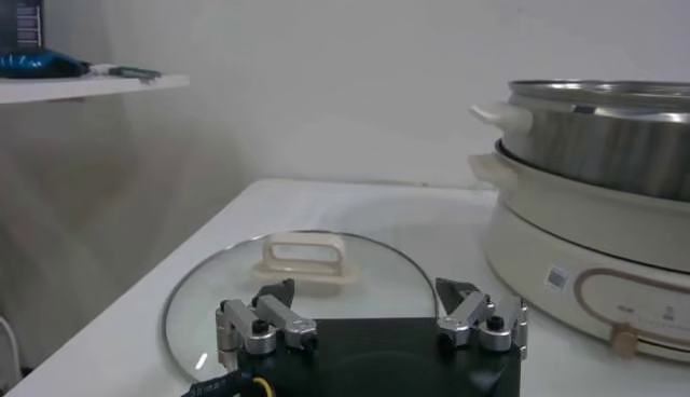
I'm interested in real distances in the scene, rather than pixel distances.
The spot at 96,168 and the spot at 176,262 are 589 millimetres apart.
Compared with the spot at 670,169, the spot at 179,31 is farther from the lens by 458 millimetres.
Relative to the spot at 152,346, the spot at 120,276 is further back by 659 millimetres.
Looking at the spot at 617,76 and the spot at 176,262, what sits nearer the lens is the spot at 176,262.
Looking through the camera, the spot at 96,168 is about 864 millimetres away.
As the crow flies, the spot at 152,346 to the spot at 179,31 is 641 millimetres.
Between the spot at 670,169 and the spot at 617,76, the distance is 478 millimetres.
